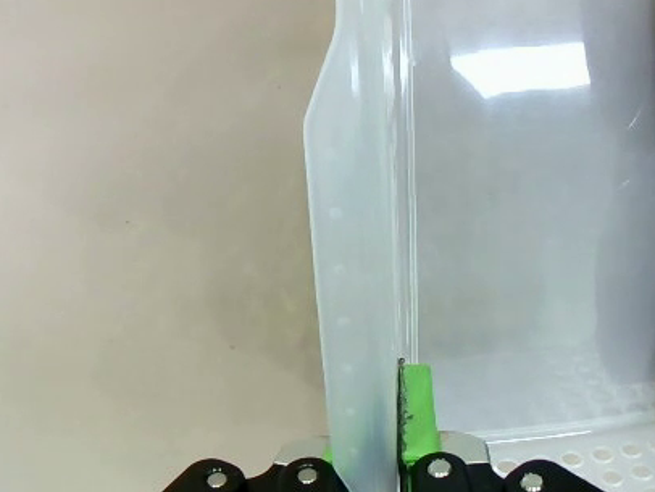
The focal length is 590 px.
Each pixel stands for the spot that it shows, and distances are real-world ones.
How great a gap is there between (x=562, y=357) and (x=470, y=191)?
69 millimetres

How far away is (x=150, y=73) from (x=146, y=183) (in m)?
0.03

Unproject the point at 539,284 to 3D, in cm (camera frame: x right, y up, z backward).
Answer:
(6.6, -1.2, -17.4)

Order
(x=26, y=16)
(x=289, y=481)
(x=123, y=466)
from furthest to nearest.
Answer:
(x=123, y=466)
(x=26, y=16)
(x=289, y=481)

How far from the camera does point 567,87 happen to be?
149 millimetres

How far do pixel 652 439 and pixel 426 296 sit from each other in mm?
107

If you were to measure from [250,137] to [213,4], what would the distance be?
0.128 ft

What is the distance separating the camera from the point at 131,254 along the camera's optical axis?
0.18 metres

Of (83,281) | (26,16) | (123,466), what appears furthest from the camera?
(123,466)

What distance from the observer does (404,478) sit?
10.6 centimetres

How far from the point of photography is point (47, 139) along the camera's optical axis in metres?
0.17

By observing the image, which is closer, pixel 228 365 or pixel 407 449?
pixel 407 449

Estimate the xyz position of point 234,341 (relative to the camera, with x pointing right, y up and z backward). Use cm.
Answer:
(-3.0, -3.1, -18.7)

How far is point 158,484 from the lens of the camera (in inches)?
8.21

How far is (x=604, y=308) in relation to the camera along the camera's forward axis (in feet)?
0.58

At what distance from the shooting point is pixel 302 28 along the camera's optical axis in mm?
150

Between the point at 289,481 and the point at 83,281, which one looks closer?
the point at 289,481

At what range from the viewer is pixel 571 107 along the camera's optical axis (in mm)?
152

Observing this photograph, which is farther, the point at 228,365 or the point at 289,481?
the point at 228,365

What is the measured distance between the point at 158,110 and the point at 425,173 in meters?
0.08

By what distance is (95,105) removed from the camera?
0.527 ft

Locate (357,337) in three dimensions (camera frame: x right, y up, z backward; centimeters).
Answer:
(0.5, -1.6, -10.2)

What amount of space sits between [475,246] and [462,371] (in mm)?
46
